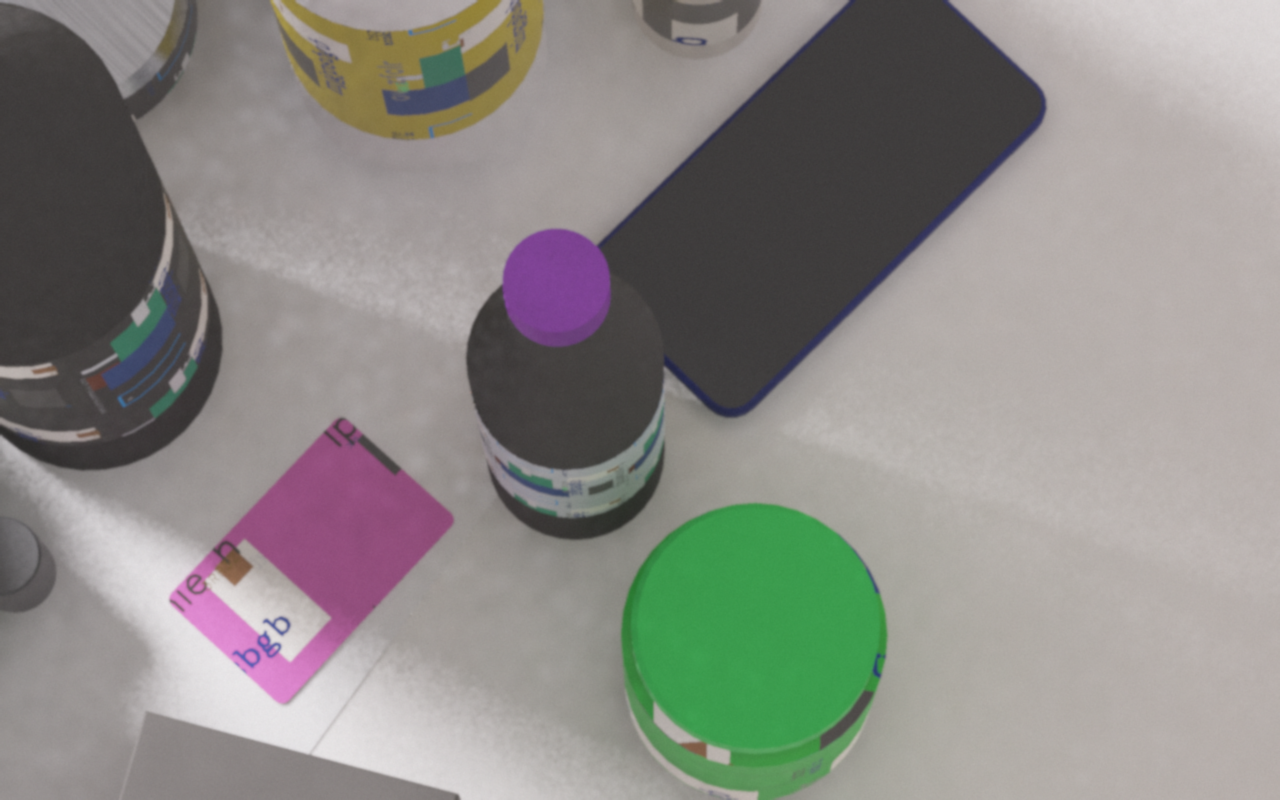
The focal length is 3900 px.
Of the phone seen at (819, 191) and the bottle seen at (568, 389), which is a longer way from the camera? The phone.
How much distance separates the camera from the card seen at (311, 560)? Say it as you would aloud. One hundred thirty centimetres.
What depth would a depth sensor at the camera report for the surface at (478, 46)? Say it as you would aloud. One hundred twenty-three centimetres.
